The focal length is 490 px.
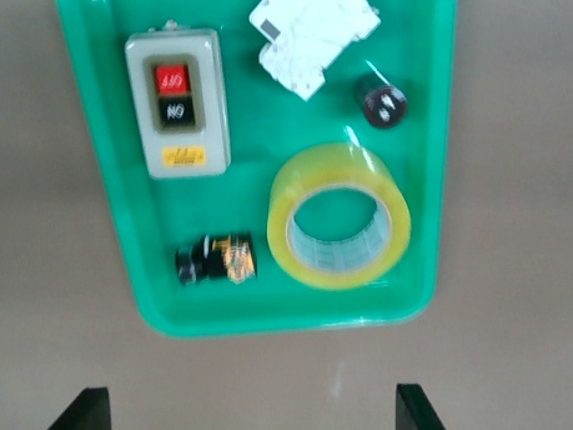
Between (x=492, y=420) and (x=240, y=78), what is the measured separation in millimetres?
465

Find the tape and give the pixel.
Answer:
(341, 215)

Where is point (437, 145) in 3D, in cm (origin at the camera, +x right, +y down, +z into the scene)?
(11.4, -5.2, 36.4)

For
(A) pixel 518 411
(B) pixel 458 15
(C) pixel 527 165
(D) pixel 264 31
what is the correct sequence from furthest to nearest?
(A) pixel 518 411 > (C) pixel 527 165 > (B) pixel 458 15 > (D) pixel 264 31

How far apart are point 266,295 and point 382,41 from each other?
0.243 m

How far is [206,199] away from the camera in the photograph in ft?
1.351

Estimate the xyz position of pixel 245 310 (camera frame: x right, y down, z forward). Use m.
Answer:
(-0.038, 0.088, 0.447)

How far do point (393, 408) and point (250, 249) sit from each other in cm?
26.4

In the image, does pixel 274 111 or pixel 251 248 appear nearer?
pixel 274 111

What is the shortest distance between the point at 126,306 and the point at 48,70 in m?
0.223

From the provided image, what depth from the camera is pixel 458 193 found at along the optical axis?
41.1 cm

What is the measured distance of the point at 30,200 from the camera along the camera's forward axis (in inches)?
16.05

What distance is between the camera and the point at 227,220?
0.422 m

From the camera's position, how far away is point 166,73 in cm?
31.3

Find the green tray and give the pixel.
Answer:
[257,200]

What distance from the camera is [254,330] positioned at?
44.5 centimetres

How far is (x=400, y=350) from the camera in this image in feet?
1.618

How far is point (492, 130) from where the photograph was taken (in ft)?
1.262

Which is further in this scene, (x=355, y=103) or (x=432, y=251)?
(x=432, y=251)
